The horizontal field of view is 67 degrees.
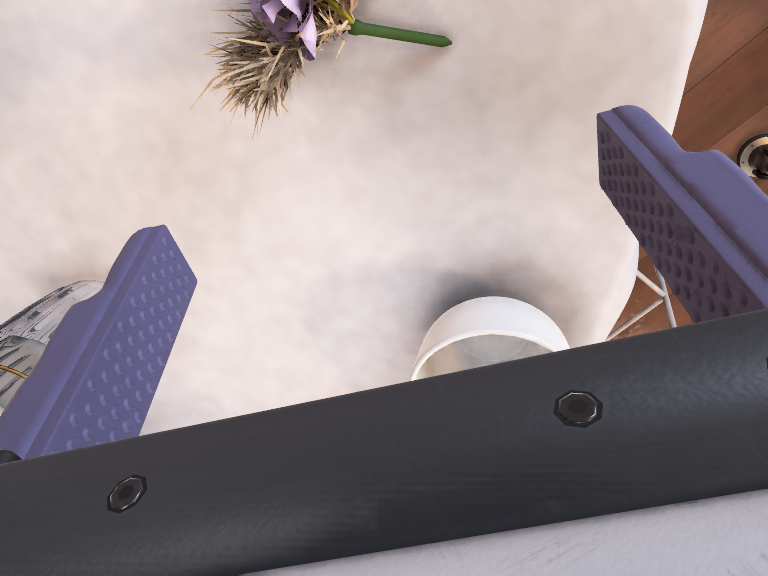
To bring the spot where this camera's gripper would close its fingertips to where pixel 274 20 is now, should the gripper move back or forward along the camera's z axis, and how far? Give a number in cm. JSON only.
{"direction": "forward", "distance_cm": 5.8}

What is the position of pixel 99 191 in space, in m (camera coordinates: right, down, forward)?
(-0.164, -0.056, 0.335)

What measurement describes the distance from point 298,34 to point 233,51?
68mm

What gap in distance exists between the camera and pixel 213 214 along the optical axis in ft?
1.089

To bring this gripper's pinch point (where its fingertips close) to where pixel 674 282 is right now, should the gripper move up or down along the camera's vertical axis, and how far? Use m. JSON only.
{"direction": "down", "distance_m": 0.021}

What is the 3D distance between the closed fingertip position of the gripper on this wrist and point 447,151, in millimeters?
152

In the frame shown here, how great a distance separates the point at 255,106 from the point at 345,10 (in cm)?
5.9

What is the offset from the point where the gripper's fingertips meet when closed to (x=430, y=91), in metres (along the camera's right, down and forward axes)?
(0.023, -0.072, 0.126)

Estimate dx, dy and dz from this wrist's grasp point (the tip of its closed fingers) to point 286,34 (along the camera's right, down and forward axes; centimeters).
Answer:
(-3.6, -7.5, 7.2)

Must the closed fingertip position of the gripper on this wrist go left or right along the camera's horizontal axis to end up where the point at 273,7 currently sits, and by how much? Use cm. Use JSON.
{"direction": "left", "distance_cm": 3.9}

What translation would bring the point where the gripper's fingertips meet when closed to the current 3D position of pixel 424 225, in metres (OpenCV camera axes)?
(0.023, -0.012, 0.165)

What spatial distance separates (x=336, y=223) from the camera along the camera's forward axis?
32.3 cm

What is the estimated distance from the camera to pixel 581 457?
0.179ft

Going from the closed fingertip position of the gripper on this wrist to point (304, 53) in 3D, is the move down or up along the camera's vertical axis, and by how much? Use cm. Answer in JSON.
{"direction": "up", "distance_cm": 6.9}

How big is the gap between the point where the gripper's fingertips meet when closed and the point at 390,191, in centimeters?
16.0

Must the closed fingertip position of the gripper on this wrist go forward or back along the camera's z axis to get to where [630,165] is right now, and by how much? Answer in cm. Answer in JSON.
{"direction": "back", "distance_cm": 3.0}

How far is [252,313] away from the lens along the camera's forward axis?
1.205ft

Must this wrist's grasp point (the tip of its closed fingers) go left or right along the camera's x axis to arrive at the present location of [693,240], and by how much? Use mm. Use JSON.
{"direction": "right", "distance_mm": 53}

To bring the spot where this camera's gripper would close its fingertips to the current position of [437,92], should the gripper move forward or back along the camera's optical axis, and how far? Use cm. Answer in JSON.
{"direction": "forward", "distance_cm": 12.6}

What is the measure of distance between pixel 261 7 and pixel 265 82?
3.4 centimetres
